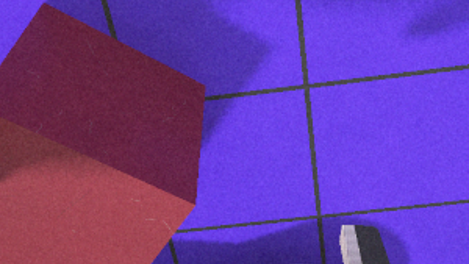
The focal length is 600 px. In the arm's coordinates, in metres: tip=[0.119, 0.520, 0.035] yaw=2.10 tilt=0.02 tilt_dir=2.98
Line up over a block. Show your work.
Block: pixel (69, 171)
Going straight down, the gripper lands at: (150, 196)
Offset right in the image ≈ -0.016 m
Offset up in the image ≈ 0.007 m
Image right, in the arm's axes = (cos(yaw), sin(yaw)) = (cos(2.10), sin(2.10)) = (-0.505, 0.863)
Image up, in the arm's axes = (-sin(yaw), cos(yaw)) = (-0.863, -0.505)
Move = offset right × image right + offset up × image up = -0.016 × (-0.505, 0.863) + 0.007 × (-0.863, -0.505) = (0.002, -0.017) m
New position = tip + move = (0.119, 0.520) + (0.002, -0.017) = (0.121, 0.503) m
Distance to move = √(0.002² + (-0.017)²) = 0.017 m
Lined up to begin with (within 0.02 m)? 0.017 < 0.02, so yes
